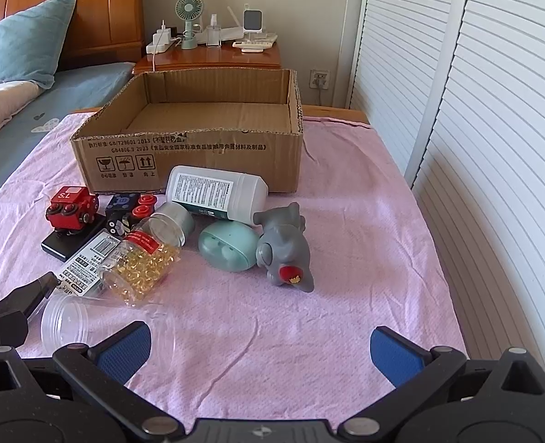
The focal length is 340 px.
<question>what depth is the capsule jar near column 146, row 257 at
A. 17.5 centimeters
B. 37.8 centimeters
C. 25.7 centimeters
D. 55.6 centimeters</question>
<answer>C</answer>
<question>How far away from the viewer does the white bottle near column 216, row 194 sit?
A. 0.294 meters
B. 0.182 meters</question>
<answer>A</answer>
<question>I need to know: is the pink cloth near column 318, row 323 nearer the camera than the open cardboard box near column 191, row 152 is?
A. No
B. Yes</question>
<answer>B</answer>
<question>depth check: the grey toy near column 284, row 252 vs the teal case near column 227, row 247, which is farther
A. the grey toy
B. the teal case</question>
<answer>B</answer>
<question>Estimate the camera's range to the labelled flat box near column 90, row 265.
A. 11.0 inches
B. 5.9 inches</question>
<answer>A</answer>
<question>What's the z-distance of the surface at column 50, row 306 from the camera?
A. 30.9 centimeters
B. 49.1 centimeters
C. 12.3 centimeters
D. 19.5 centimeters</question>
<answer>D</answer>
